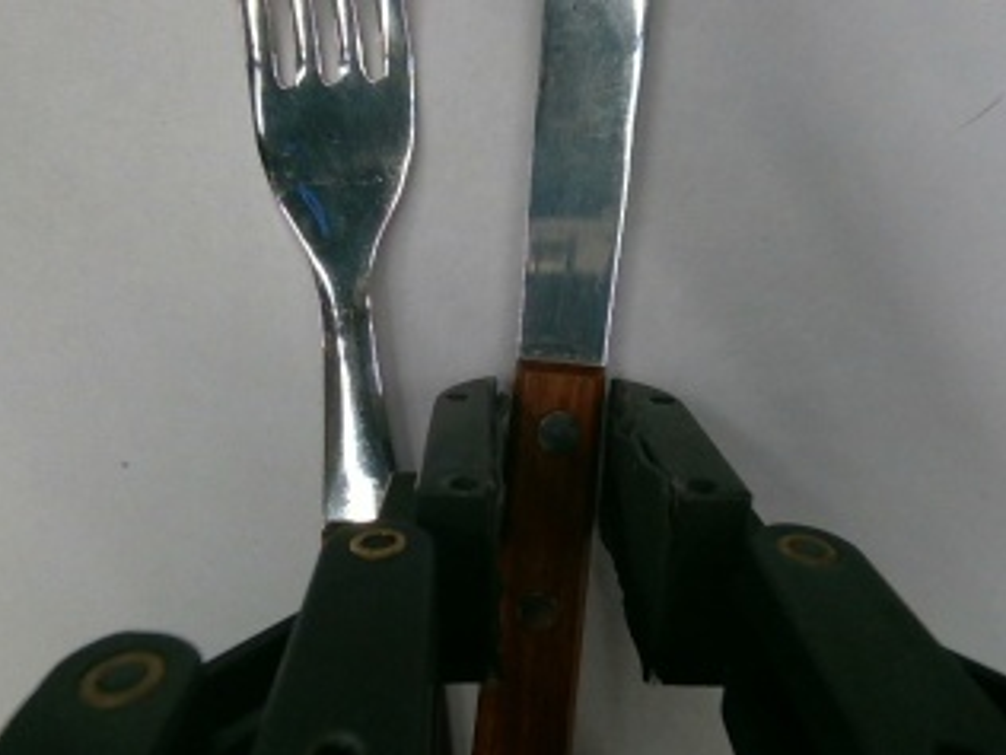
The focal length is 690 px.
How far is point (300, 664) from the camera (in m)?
0.052
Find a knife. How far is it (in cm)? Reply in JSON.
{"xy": [561, 412], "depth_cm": 8.7}
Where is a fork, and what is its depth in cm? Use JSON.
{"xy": [332, 109], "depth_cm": 10.1}
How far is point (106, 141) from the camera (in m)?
0.102
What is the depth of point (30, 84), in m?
0.101
